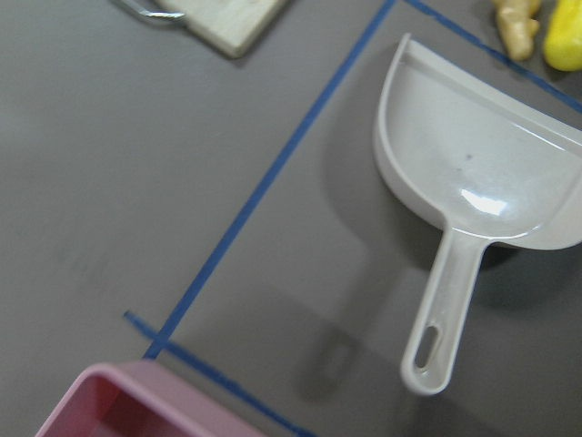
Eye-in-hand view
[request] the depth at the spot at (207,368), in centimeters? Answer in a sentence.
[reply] From where the picture was taken, the spot at (207,368) is about 35.1 cm away.
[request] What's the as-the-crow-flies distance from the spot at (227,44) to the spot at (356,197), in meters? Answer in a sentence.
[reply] Measured point to point, the spot at (227,44) and the spot at (356,197) are 0.188 m apart.
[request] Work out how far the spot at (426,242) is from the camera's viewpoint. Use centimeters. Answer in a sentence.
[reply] In this image, the depth of the spot at (426,242) is roughly 38.5 cm.
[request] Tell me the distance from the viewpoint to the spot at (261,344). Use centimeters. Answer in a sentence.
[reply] Looking through the camera, the spot at (261,344) is about 35.8 cm away.
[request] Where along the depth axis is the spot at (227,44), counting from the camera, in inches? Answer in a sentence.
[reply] Along the camera's viewing axis, the spot at (227,44) is 15.6 in out.
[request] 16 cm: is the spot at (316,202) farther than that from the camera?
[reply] Yes
